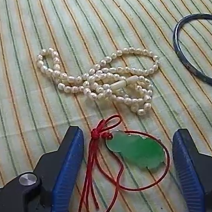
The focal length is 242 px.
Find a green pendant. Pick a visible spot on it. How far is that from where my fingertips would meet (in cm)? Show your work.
Where the fingertips would meet: at (125, 134), depth: about 13.1 cm
Green pendant: at (134, 147), depth: about 12.1 cm
Forward = object depth - fingertip depth = 12.1 - 13.1 = -1.0 cm
Right of the fingertips: about 0.5 cm
Down from the fingertips: about 0.4 cm
Total distance = sqrt(forward^2 + right^2 + down^2) = sqrt((-1.0)^2 + 0.5^2 + 0.4^2) = 1.2 cm
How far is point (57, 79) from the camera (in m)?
0.141
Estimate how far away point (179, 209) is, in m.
0.105
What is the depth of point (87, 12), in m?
0.177
